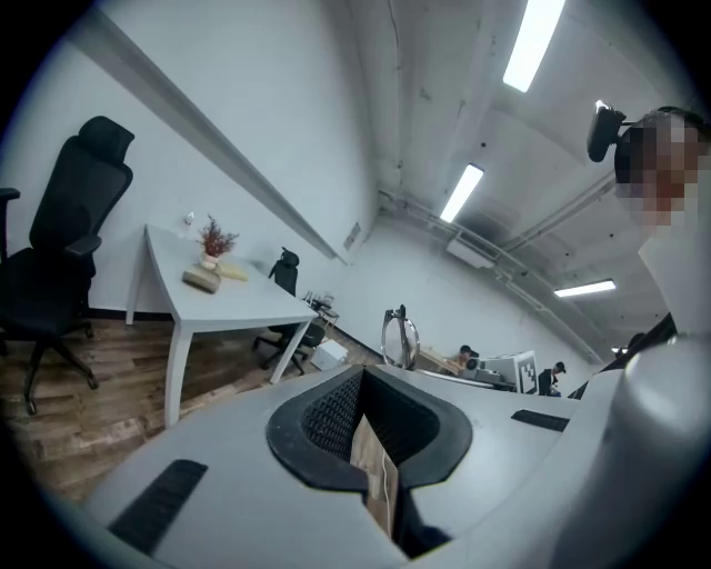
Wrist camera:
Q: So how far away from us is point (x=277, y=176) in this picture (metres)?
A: approximately 1.22 meters
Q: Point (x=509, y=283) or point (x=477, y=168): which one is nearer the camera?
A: point (x=477, y=168)
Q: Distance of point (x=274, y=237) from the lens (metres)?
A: approximately 1.78 meters
